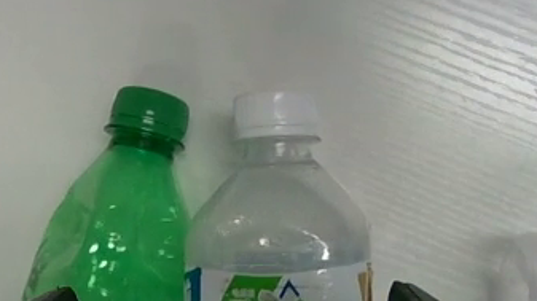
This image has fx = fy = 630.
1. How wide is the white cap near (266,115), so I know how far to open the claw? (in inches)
0.6 in.
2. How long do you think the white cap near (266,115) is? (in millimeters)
29 mm.
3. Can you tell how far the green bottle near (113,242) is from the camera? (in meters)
0.227 m.
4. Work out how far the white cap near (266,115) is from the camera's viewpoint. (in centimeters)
21.7 cm.
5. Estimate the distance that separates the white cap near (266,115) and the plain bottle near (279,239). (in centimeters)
4.4 cm.
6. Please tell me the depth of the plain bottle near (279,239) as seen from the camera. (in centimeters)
20.4 cm.
